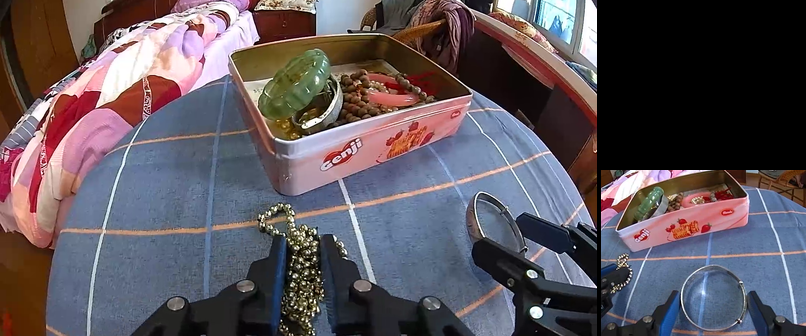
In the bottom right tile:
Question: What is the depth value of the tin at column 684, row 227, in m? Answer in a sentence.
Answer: Looking through the camera, the tin at column 684, row 227 is about 0.175 m away.

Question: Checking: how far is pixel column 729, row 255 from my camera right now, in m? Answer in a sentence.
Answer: Pixel column 729, row 255 has a depth from the camera of 0.156 m.

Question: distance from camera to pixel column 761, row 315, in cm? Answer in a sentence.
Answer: From the viewpoint of this photo, pixel column 761, row 315 is 7.4 cm away.

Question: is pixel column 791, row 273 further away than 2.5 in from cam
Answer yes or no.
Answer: Yes.

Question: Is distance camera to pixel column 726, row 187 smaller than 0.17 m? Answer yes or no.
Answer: No.

